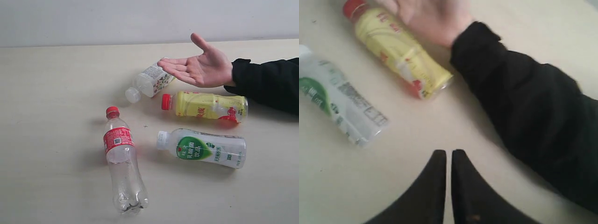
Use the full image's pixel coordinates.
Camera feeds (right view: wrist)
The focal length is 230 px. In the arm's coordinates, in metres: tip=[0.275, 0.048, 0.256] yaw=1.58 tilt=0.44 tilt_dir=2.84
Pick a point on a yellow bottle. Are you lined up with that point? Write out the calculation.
Yellow bottle: at (401, 51)
Spot straight below the gripper: (421, 132)
Gap right in the picture: about -0.037 m
Gap up in the picture: about 0.124 m
Picture right, in the arm's axes = (cos(yaw), sin(yaw)) = (cos(1.58), sin(1.58)) = (-0.009, 1.000)
Picture up, in the arm's axes = (-sin(yaw), cos(yaw)) = (-1.000, -0.009)
Move = gap right * picture right + gap up * picture up = -0.037 * (-0.009, 1.000) + 0.124 * (-1.000, -0.009) = (-0.124, -0.038) m
New position = tip + move = (0.275, 0.048) + (-0.124, -0.038) = (0.151, 0.010) m
Distance to move = sqrt((-0.124)^2 + (-0.038)^2) = 0.130 m
Lined up (within 0.02 m)? 0.130 >= 0.02, so no
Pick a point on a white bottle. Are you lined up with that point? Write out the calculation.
White bottle: at (340, 100)
Spot straight below the gripper: (421, 132)
Gap right in the picture: about -0.117 m
Gap up in the picture: about 0.047 m
Picture right, in the arm's axes = (cos(yaw), sin(yaw)) = (cos(1.58), sin(1.58)) = (-0.009, 1.000)
Picture up, in the arm's axes = (-sin(yaw), cos(yaw)) = (-1.000, -0.009)
Move = gap right * picture right + gap up * picture up = -0.117 * (-0.009, 1.000) + 0.047 * (-1.000, -0.009) = (-0.046, -0.117) m
New position = tip + move = (0.275, 0.048) + (-0.046, -0.117) = (0.229, -0.069) m
Distance to move = sqrt((-0.046)^2 + (-0.117)^2) = 0.126 m
Lined up (within 0.02 m)? 0.126 >= 0.02, so no
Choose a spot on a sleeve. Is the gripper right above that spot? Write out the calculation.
Sleeve: at (533, 121)
Spot straight below the gripper: (421, 132)
Gap right in the picture: about 0.151 m
Gap up in the picture: about 0.023 m
Picture right, in the arm's axes = (cos(yaw), sin(yaw)) = (cos(1.58), sin(1.58)) = (-0.009, 1.000)
Picture up, in the arm's axes = (-sin(yaw), cos(yaw)) = (-1.000, -0.009)
Move = gap right * picture right + gap up * picture up = 0.151 * (-0.009, 1.000) + 0.023 * (-1.000, -0.009) = (-0.024, 0.151) m
New position = tip + move = (0.275, 0.048) + (-0.024, 0.151) = (0.251, 0.199) m
Distance to move = sqrt((-0.024)^2 + 0.151^2) = 0.153 m
Lined up (within 0.02 m)? 0.153 >= 0.02, so no
